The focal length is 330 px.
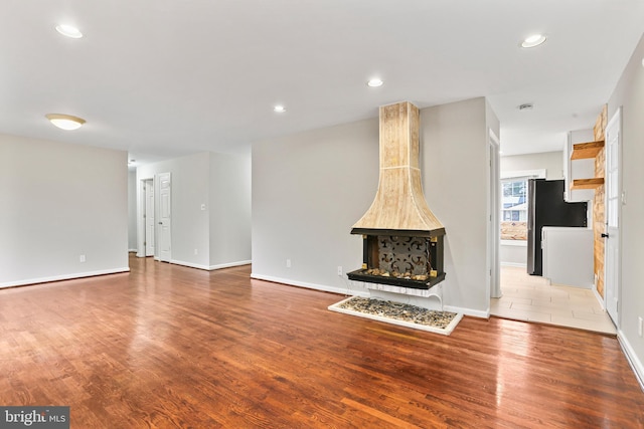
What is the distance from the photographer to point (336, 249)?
4.71 metres

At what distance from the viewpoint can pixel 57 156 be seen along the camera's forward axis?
5.68 meters

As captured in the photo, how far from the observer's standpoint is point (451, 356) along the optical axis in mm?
2643

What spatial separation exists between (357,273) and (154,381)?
233cm

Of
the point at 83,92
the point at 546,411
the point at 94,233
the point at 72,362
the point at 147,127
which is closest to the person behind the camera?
the point at 546,411

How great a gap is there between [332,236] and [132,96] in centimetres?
298

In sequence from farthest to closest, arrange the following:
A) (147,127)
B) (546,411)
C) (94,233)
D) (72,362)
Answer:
(94,233) → (147,127) → (72,362) → (546,411)

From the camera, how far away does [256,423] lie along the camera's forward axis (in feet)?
5.96

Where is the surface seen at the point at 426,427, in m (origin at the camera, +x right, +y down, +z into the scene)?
(0.56, 1.16, 1.77)

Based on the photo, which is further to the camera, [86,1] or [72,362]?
[72,362]

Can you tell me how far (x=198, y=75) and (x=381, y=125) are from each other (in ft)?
6.81

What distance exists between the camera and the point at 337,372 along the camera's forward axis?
2.39m

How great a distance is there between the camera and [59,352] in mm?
2740

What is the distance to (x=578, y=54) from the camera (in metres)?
2.60

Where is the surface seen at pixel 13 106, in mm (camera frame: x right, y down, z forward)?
(-3586, -1252, 3805)

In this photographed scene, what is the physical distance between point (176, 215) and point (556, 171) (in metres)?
7.98

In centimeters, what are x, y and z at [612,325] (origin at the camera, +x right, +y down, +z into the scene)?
(292, 111, 329)

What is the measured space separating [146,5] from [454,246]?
3.52 metres

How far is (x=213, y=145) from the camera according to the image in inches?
237

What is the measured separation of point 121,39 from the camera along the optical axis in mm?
2338

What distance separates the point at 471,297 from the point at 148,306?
3.84 meters
